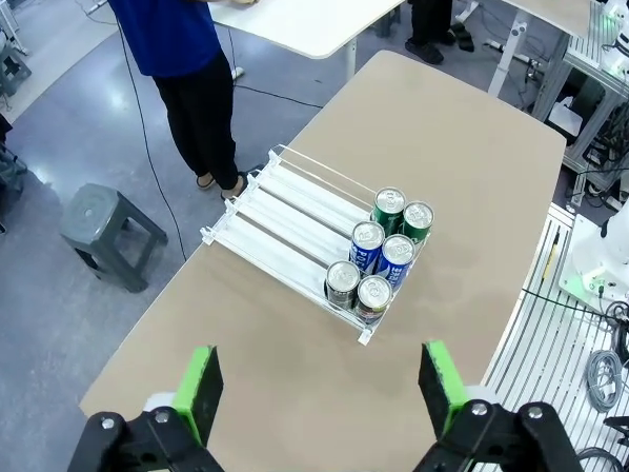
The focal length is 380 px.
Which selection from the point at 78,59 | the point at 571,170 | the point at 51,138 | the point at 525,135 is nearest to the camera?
the point at 525,135

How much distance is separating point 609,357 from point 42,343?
2.25 metres

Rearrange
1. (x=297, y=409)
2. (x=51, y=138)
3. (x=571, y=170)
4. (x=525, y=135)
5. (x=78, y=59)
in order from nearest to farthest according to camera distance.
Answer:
1. (x=297, y=409)
2. (x=525, y=135)
3. (x=571, y=170)
4. (x=51, y=138)
5. (x=78, y=59)

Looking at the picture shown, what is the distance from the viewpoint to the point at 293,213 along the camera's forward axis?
764 mm

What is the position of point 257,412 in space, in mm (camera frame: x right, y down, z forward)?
(-99, 302, 599)

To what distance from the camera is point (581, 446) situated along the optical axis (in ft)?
2.05

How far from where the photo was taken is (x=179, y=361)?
2.099 ft

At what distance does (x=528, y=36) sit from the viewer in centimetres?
252.5

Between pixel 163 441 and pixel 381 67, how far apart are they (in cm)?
104.9

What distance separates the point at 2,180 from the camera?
1.75m

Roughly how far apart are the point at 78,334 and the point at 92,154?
1134 mm

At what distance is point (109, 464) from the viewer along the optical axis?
0.08 meters

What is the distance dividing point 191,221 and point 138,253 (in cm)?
31.2

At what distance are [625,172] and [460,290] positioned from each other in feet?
6.45

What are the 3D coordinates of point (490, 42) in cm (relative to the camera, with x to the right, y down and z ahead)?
(134.3, -147.8, 241.8)

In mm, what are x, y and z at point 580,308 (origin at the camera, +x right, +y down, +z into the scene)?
(671, 184, 782)

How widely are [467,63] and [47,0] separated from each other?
5.13 metres

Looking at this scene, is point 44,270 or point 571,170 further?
point 571,170

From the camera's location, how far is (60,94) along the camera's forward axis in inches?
93.67

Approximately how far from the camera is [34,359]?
1453mm

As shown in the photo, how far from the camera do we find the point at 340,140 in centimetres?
85.2

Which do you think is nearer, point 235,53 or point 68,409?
point 68,409

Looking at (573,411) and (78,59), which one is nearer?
(573,411)
